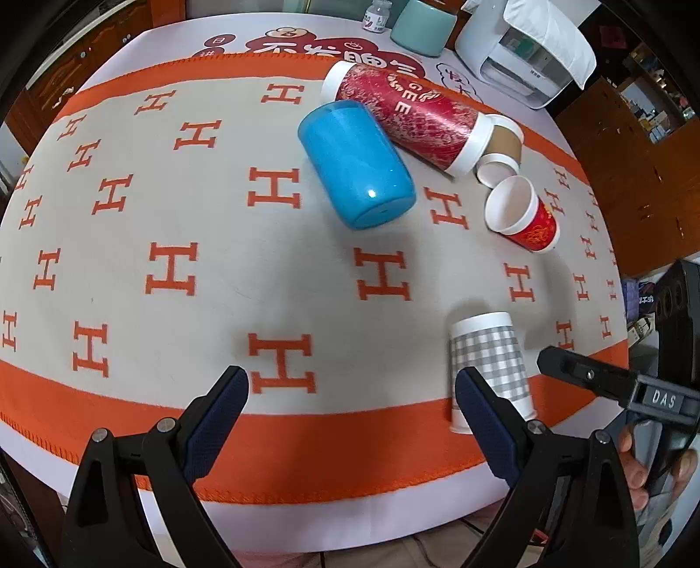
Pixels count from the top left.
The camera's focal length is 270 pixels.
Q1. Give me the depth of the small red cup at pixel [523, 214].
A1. 217 mm

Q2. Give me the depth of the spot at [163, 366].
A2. 163 mm

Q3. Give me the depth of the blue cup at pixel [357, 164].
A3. 181 mm

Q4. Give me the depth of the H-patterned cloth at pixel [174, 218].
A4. 189 mm

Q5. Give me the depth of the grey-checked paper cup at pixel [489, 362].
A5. 172 mm

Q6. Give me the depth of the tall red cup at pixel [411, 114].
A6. 206 mm

